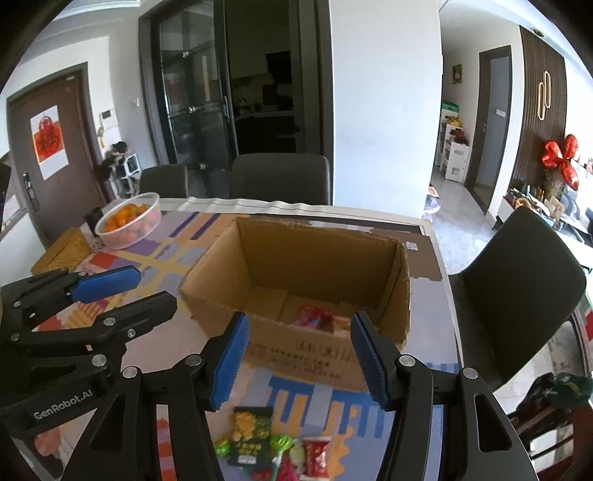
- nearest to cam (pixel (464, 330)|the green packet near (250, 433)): green packet near (250, 433)
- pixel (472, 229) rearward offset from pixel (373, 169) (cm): 56
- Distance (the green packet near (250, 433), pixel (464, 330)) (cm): 63
